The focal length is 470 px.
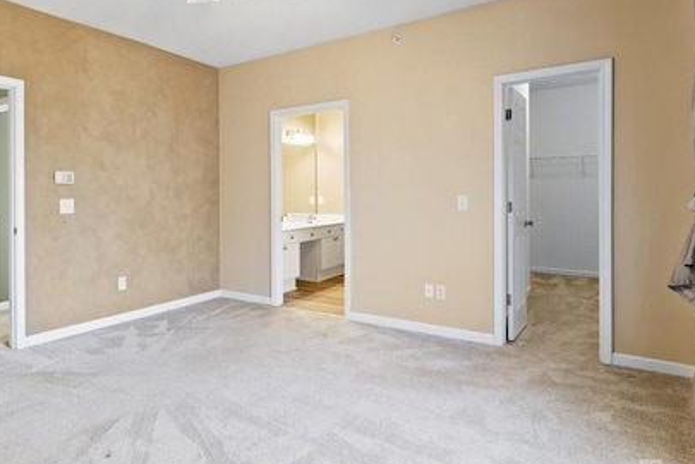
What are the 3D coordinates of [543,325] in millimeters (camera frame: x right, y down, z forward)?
(1688, 809, 4672)

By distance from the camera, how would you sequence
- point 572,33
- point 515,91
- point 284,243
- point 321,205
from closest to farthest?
point 572,33 < point 515,91 < point 284,243 < point 321,205

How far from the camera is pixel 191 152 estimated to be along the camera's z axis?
195 inches

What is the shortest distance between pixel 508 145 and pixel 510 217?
59cm

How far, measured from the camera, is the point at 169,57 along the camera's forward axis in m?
4.57

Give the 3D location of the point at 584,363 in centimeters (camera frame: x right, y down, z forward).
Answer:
(159, 89, 370)

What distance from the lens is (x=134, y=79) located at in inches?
166

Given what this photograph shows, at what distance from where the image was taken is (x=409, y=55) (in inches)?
166

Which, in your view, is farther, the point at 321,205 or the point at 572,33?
the point at 321,205

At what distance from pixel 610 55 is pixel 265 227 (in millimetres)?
3358

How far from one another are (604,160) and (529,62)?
2.97 ft

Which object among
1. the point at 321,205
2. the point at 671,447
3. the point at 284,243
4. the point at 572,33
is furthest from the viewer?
the point at 321,205

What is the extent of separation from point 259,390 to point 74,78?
9.94ft

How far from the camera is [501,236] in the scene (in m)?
4.01

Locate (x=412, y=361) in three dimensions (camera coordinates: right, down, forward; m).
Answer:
(0.43, 0.91, 3.60)

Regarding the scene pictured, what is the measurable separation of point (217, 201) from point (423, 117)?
8.37 ft

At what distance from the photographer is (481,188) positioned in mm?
4040

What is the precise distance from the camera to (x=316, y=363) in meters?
3.47

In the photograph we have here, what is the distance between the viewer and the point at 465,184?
4.10 meters

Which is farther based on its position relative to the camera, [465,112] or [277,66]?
[277,66]

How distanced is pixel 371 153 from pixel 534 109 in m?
4.22

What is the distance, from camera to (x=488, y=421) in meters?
2.74

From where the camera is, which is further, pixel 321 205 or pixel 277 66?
pixel 321 205
